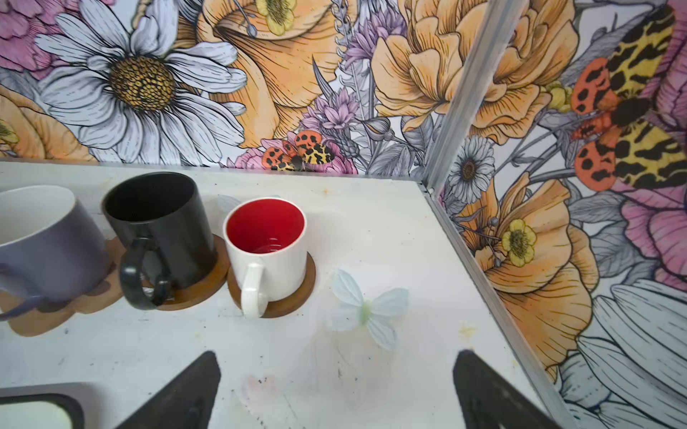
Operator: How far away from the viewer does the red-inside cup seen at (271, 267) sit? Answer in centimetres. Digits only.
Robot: 23.2
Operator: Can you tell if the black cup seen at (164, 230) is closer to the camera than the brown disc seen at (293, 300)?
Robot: Yes.
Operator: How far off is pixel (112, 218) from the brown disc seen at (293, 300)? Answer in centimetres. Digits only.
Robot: 18.7
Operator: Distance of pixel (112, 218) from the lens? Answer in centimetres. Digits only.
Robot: 21.4
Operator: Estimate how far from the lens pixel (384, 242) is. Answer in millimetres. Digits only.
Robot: 385
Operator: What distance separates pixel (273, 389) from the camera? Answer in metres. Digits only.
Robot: 0.229
